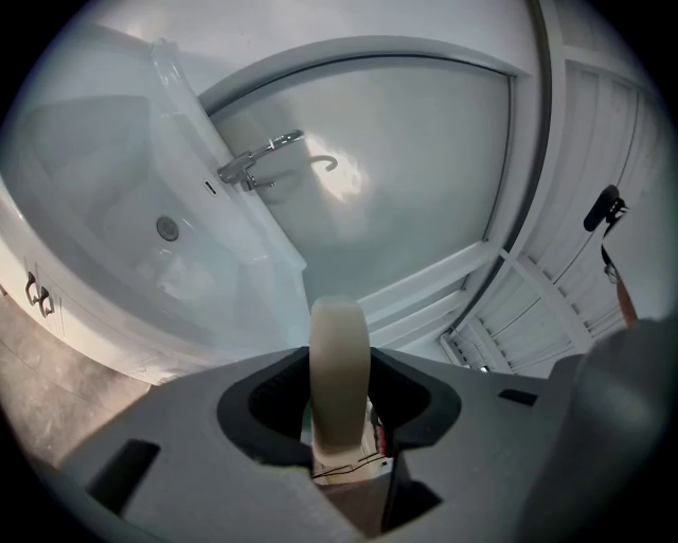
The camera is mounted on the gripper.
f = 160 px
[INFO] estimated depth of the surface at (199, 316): 302 mm
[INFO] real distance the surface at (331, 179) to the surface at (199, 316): 693 mm
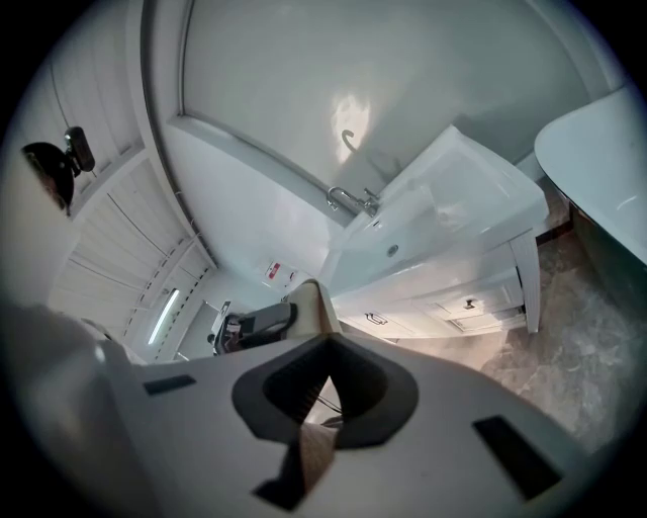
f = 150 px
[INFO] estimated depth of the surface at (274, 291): 3770 mm
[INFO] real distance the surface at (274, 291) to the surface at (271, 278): 2273 mm
